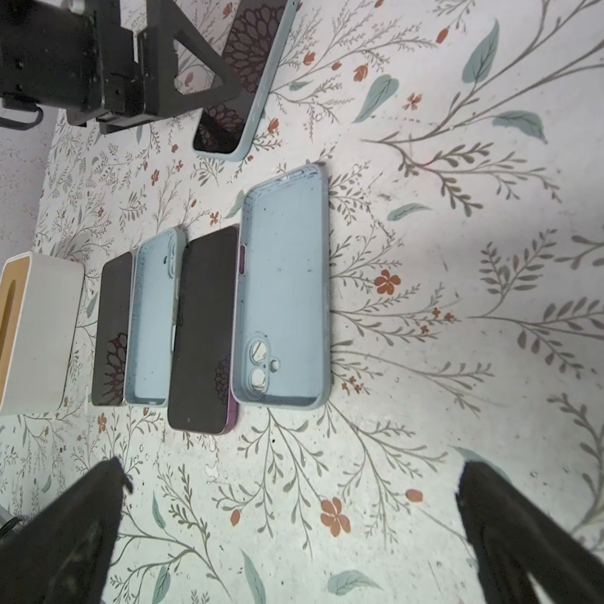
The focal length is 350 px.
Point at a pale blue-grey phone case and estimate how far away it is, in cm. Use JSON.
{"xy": [282, 284], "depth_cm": 24.3}
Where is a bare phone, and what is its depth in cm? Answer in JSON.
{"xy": [202, 403], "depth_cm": 26.1}
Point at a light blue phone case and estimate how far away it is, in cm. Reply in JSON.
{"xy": [236, 156], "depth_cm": 29.6}
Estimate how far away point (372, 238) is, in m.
0.209
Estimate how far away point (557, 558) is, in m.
0.064
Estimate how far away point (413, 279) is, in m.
0.190
